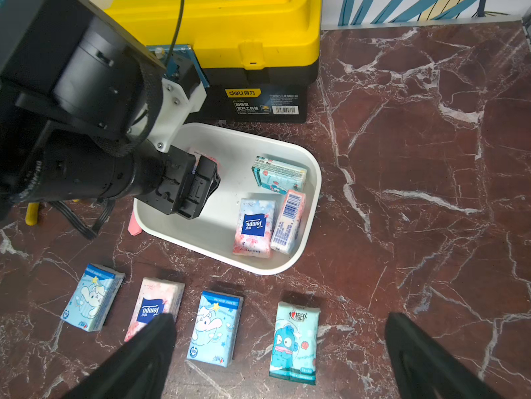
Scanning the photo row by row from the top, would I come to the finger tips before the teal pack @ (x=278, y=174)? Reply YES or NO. NO.
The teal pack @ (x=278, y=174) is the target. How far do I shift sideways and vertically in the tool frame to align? To center the teal pack @ (x=278, y=174) on the tool axis, the gripper moves 0.1 inches left and 0.9 inches down.
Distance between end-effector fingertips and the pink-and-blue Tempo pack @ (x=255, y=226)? The fingertips are 8.6 inches from the pink-and-blue Tempo pack @ (x=255, y=226).
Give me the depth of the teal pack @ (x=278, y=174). Somewhere near 12.1 inches.
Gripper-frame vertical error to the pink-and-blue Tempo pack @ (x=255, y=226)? The up/down offset of the pink-and-blue Tempo pack @ (x=255, y=226) from the tool axis, in the gripper frame, is 3.4 inches down.
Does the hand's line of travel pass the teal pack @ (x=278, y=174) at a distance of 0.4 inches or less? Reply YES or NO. NO
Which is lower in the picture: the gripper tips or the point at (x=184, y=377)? The point at (x=184, y=377) is lower in the picture.
